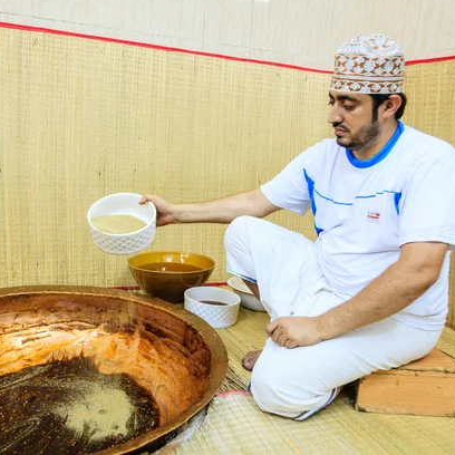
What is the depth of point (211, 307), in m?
2.029
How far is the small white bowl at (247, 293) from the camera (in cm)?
225.4
